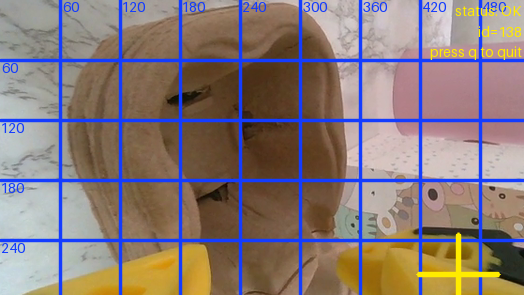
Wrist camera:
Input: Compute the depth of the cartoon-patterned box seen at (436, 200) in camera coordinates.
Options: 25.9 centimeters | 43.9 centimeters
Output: 25.9 centimeters
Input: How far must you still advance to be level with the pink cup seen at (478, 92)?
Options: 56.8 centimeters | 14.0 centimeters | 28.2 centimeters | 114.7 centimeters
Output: 28.2 centimeters
